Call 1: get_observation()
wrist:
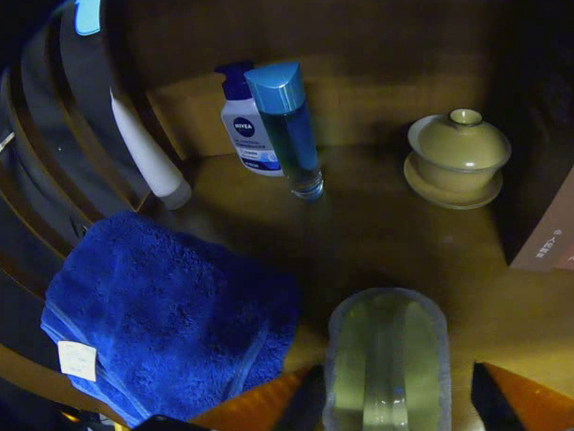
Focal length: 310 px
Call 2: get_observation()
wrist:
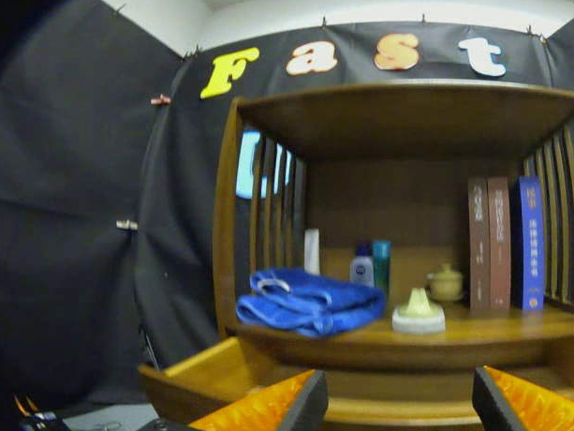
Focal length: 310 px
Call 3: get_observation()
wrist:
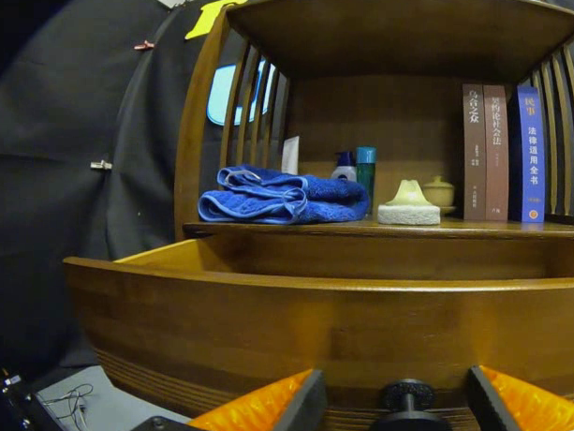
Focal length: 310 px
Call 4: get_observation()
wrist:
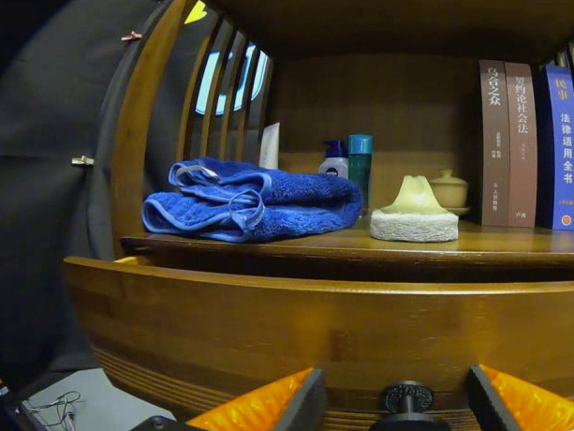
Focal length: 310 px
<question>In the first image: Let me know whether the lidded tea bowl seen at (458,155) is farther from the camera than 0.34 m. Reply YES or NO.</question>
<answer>NO</answer>
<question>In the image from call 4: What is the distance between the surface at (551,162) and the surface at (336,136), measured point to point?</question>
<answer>About 0.378 m</answer>
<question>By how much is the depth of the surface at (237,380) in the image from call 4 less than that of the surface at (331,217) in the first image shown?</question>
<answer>0.110 m</answer>
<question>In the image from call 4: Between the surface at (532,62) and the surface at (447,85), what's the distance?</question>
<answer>About 0.200 m</answer>
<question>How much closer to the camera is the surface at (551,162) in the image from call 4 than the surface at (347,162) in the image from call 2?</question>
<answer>0.485 m</answer>
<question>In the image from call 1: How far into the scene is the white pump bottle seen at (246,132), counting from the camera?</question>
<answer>About 0.282 m</answer>
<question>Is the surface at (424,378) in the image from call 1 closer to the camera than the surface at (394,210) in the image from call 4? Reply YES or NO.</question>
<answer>YES</answer>
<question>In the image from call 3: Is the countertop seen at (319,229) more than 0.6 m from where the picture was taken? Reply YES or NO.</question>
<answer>NO</answer>
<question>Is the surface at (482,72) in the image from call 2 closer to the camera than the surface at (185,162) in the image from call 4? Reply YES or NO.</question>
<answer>NO</answer>
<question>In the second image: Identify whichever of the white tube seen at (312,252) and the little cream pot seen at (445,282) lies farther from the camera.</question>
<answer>The white tube</answer>
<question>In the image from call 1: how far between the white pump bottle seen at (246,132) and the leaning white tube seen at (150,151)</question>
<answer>About 0.100 m</answer>
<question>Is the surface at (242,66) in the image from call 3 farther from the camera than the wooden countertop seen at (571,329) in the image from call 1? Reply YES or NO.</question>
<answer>YES</answer>
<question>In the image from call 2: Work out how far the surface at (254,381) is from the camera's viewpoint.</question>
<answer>About 0.411 m</answer>
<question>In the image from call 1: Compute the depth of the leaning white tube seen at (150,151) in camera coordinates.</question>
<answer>About 0.281 m</answer>
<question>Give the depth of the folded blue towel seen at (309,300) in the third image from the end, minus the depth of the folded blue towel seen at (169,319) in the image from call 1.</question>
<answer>0.248 m</answer>
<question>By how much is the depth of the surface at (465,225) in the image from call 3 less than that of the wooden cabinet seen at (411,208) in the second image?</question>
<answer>0.355 m</answer>
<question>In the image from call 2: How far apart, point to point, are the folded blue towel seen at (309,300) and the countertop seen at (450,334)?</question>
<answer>About 0.202 m</answer>
